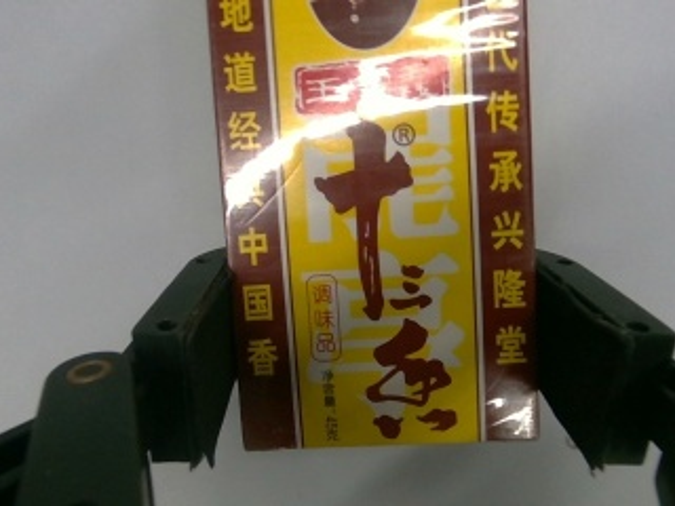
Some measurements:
Query: What's the depth of the surface at 83,226 in this frame? Round it. Use a full sentence.
Result: The distance between the lens and the surface at 83,226 is 11 cm.
Query: Can you tell how far the surface at 387,273 is from the camera? Round it. Use a full sentence.
Result: Along the camera's viewing axis, the surface at 387,273 is 8 cm out.
Query: Any idea how far the surface at 416,81 is from the yellow box at pixel 378,222? Round it. Use a full sentence.
Result: The vector from the surface at 416,81 to the yellow box at pixel 378,222 has a length of 2 cm.
Query: Can you measure the surface at 479,439 to the surface at 83,226? Round it. Use a full sentence.
Result: A string stretched from the surface at 479,439 to the surface at 83,226 would measure 10 cm.
Query: depth of the yellow box at pixel 378,222
Round it. Use a full sentence.
Result: Measured from the camera, the yellow box at pixel 378,222 is 7 cm away.
